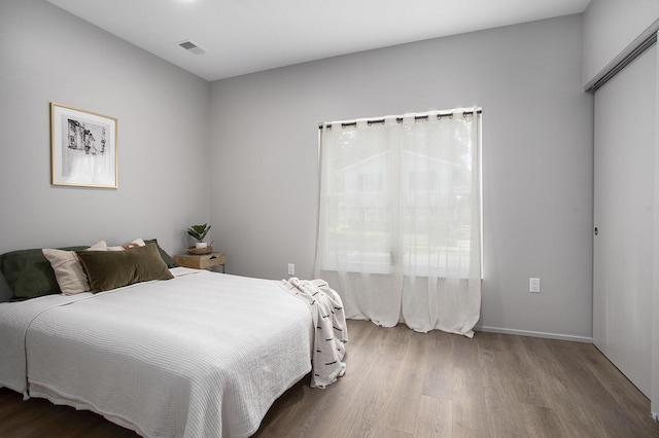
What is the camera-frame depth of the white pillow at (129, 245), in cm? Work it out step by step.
Edges: (107, 249), (144, 241)
True size across the line of sight: about 33.9 cm
Apparent size = sqrt((144 - 107)^2 + (249 - 241)^2) = 38 px
Focal length: about 340 px
Distance from the camera = focal length * true size / apparent size = 340 * 33.9 / 38 = 303.3 cm
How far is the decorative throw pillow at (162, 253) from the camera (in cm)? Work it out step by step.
Edges: (149, 239), (175, 267)
True size across the line of sight: about 38.0 cm
Apparent size = sqrt((175 - 149)^2 + (267 - 239)^2) = 38 px
Distance from the camera = focal length * true size / apparent size = 340 * 38.0 / 38 = 340.0 cm
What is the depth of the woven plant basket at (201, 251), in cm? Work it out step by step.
Edges: (187, 251), (212, 250)
True size across the line of sight: about 28.9 cm
Apparent size = sqrt((212 - 187)^2 + (251 - 250)^2) = 25 px
Distance from the camera = focal length * true size / apparent size = 340 * 28.9 / 25 = 393.0 cm
